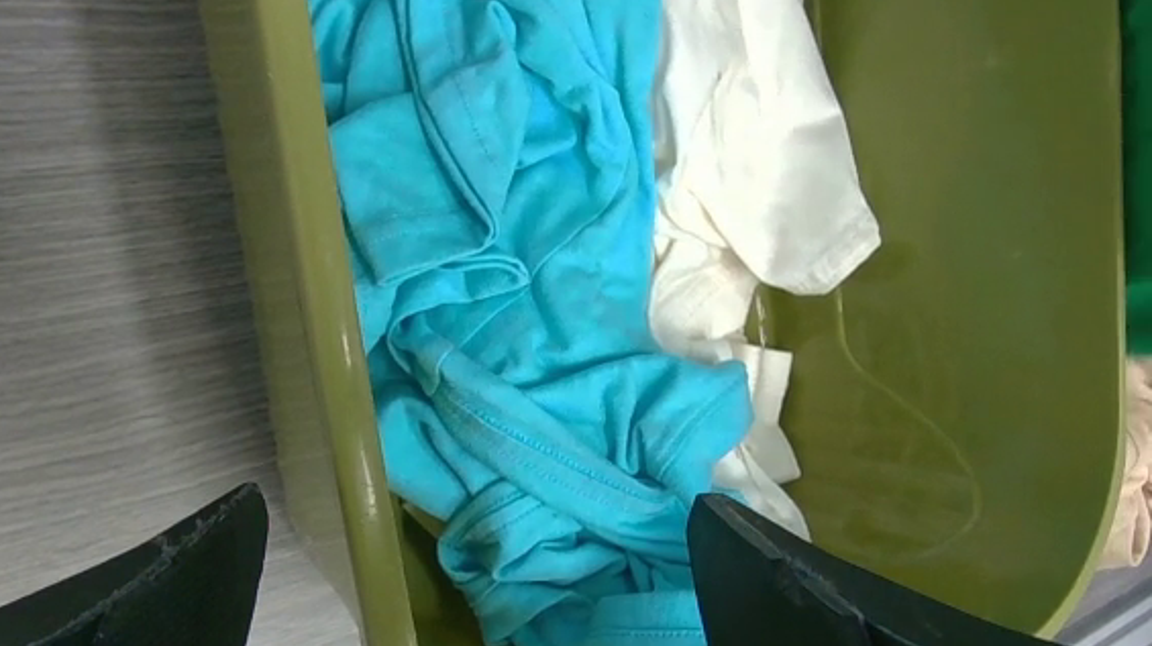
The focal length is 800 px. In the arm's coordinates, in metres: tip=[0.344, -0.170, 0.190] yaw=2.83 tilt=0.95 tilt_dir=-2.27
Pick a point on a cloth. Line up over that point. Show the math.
Cloth: at (488, 39)
Spot straight below the gripper: (296, 449)
Error right in the image ≈ 0.054 m
Error up in the image ≈ 0.136 m
Image right, in the arm's axes = (cos(yaw), sin(yaw)) = (cos(2.83), sin(2.83)) = (-0.952, 0.307)
Image up, in the arm's axes = (-sin(yaw), cos(yaw)) = (-0.307, -0.952)
Move = error right × image right + error up × image up = 0.054 × (-0.952, 0.307) + 0.136 × (-0.307, -0.952) = (-0.093, -0.113) m
Target = tip + move = (0.344, -0.170) + (-0.093, -0.113) = (0.251, -0.283) m
Length of the move = √((-0.093)² + (-0.113)²) = 0.146 m
Lined up to begin with (within 0.02 m)? 0.146 ≥ 0.02, so no
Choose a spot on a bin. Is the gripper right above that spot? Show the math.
Bin: at (955, 410)
Spot straight below the gripper: (296, 449)
Error right in the image ≈ 0.240 m
Error up in the image ≈ 0.012 m
Image right, in the arm's axes = (cos(yaw), sin(yaw)) = (cos(2.83), sin(2.83)) = (-0.952, 0.307)
Image up, in the arm's axes = (-sin(yaw), cos(yaw)) = (-0.307, -0.952)
Move = error right × image right + error up × image up = 0.240 × (-0.952, 0.307) + 0.012 × (-0.307, -0.952) = (-0.232, 0.062) m
Target = tip + move = (0.344, -0.170) + (-0.232, 0.062) = (0.112, -0.108) m
Length of the move = √((-0.232)² + 0.062²) = 0.240 m
Lined up (within 0.02 m)? 0.240 ≥ 0.02, so no
